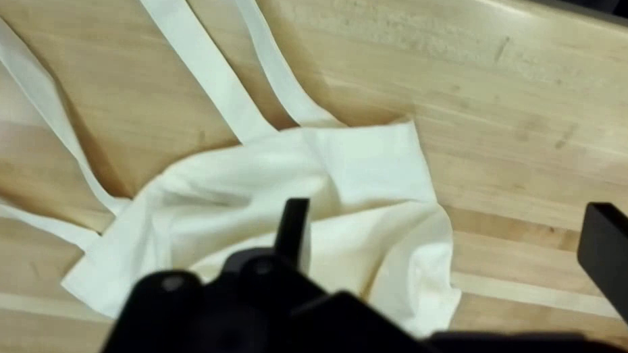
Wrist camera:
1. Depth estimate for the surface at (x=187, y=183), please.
0.420 meters.
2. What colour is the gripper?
The gripper is black.
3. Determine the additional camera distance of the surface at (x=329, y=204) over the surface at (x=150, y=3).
0.082 meters.
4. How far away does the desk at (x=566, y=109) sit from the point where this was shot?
0.374 meters.
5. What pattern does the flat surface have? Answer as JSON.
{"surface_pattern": "wood grain in long strips"}
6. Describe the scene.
A crumpled cream fabric item with long straps, which looks like a tote bag, lies on a wooden surface. Dark, blurry gripper parts reach in from the bottom and right edges of the view.
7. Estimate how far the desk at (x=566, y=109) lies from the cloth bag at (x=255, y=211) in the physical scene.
0.260 meters.
